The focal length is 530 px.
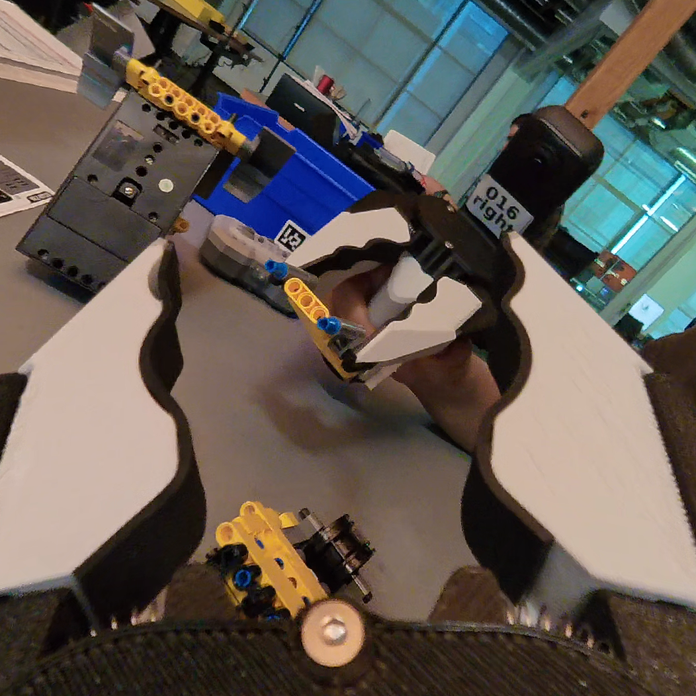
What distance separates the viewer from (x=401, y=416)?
44.7 centimetres

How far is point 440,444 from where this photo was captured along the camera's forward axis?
17.91 inches

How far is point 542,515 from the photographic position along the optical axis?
70 millimetres

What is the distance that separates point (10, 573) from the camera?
2.49 inches

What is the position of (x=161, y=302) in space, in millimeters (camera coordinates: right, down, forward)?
(-37, -10, 104)

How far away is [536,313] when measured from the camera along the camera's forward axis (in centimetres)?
10.4

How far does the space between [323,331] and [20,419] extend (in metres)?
0.13

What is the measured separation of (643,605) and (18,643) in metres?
0.07

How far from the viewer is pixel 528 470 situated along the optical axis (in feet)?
0.25

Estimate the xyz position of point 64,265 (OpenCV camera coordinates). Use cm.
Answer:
(-14.5, -4.4, 26.7)

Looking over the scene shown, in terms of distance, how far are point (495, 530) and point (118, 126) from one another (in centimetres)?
28.2

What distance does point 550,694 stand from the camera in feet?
0.17

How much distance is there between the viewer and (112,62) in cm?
28.9

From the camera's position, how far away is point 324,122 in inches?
66.82

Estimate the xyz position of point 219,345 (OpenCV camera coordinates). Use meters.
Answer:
(-0.083, -0.005, 0.346)
